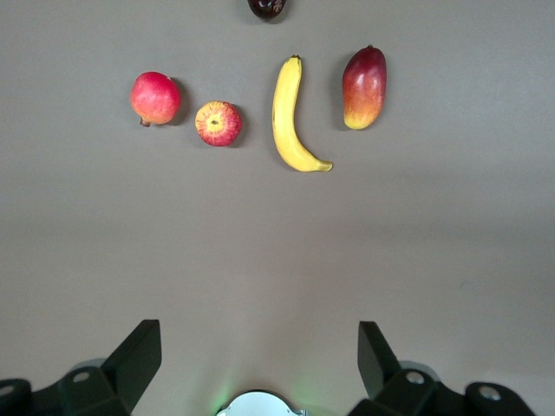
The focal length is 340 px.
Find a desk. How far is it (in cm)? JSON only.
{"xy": [278, 252], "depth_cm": 63.7}
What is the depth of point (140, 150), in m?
0.606
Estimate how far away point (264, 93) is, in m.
0.570
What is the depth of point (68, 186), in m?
0.631
